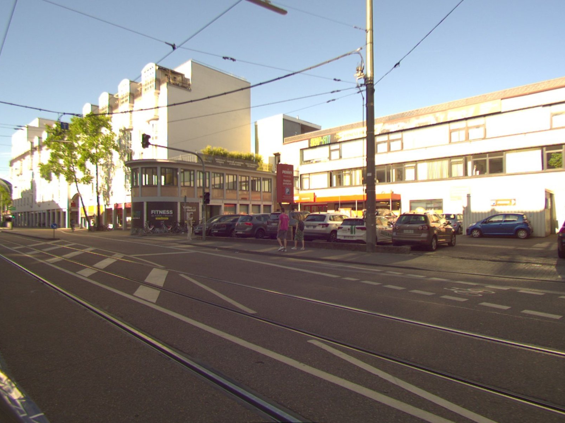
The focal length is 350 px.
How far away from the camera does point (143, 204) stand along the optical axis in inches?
1261

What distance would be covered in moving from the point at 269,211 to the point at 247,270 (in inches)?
1195

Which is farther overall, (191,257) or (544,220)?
(544,220)

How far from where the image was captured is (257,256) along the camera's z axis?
1603 centimetres

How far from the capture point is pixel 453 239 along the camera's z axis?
16.2 metres

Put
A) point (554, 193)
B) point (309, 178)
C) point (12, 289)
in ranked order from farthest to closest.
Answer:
point (309, 178) > point (554, 193) > point (12, 289)

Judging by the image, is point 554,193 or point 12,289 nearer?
point 12,289

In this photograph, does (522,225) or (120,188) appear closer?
(522,225)

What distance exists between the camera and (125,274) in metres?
10.4

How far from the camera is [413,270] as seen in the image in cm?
1089

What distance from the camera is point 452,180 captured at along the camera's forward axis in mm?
30456

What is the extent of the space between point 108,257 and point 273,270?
343 inches

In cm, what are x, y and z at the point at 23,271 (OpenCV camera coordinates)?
(-805, 182, 1107)

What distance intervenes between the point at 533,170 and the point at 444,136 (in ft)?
24.4

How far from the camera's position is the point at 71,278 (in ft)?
31.2

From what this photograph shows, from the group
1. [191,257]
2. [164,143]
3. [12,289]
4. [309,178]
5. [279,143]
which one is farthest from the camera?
[279,143]

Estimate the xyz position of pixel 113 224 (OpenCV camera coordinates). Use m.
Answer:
(-22.92, 1.65, 48.15)

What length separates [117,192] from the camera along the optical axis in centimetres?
4763

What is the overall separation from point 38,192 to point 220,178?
5870cm

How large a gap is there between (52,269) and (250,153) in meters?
37.2

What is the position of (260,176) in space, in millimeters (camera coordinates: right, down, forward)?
(-2544, -3850, 39771)

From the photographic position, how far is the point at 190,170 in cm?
3375

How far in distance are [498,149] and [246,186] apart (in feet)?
79.2
